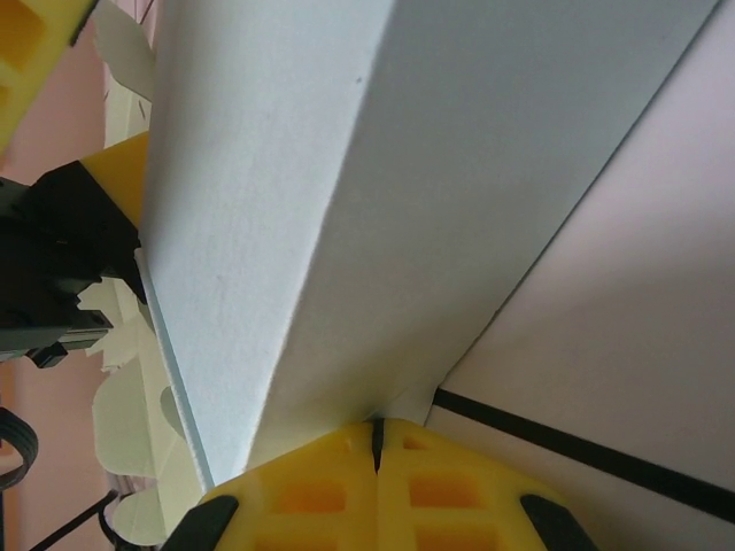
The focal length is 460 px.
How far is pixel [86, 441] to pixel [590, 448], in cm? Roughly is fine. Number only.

68

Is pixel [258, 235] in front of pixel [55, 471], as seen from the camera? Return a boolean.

True

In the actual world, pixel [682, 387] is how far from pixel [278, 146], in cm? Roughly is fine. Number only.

6

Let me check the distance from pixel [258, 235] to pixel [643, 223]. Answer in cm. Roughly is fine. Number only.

6

